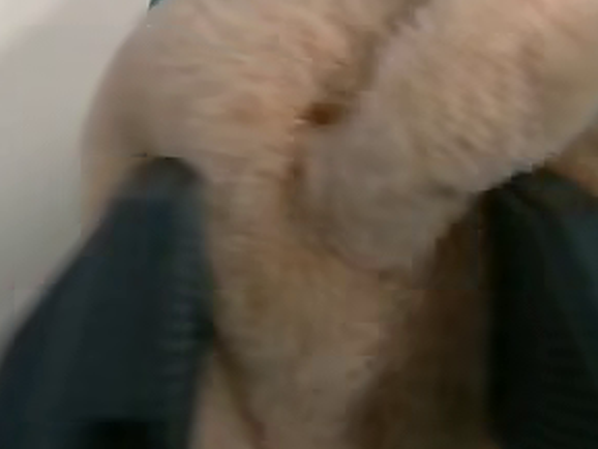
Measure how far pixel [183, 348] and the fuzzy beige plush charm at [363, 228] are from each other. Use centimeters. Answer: Best guess: 2.2 cm.
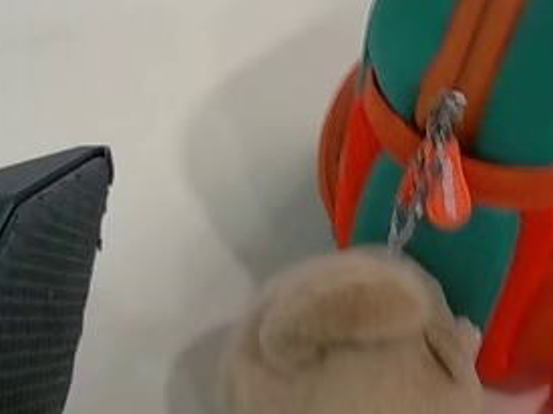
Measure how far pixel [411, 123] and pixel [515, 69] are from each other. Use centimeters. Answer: Best guess: 2.9 cm.
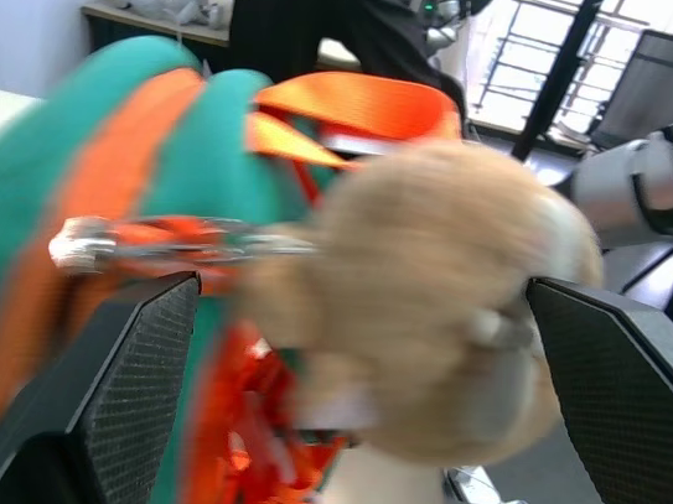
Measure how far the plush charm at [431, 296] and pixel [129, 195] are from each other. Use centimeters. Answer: Best guess: 7.7 cm.
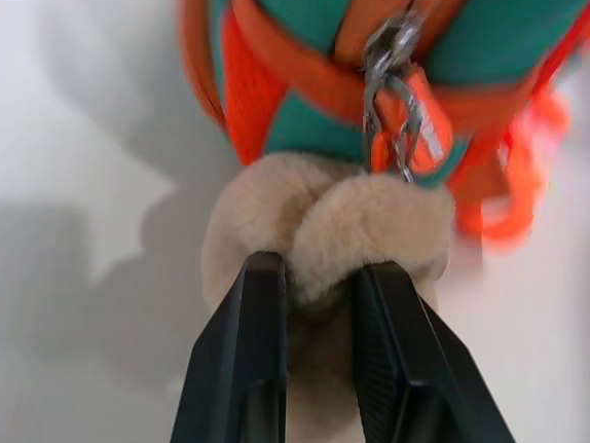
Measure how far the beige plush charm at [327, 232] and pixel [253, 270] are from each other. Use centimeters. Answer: Best guess: 1.6 cm.
